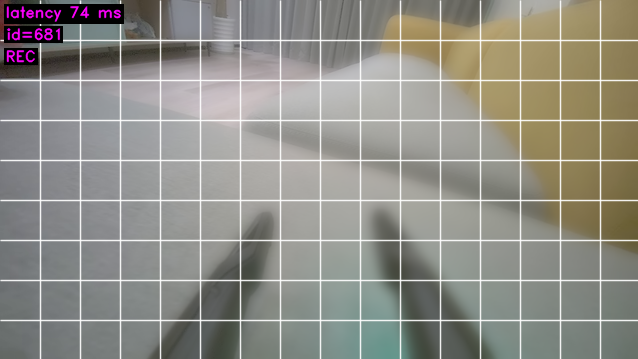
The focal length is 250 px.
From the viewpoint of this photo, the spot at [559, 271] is 0.16 meters away.
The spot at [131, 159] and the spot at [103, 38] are 2.32 meters apart.
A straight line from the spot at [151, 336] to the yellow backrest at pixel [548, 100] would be 0.75 meters long.
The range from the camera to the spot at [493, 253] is 0.16 meters.
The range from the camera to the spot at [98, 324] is 0.09 meters.
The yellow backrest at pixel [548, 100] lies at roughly 0.51 meters from the camera.
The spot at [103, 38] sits 1.66 meters from the camera.
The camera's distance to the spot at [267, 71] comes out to 2.43 meters.
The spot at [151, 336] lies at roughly 0.09 meters from the camera.
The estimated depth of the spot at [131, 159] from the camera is 0.18 meters.
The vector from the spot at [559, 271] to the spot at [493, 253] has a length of 0.05 meters.
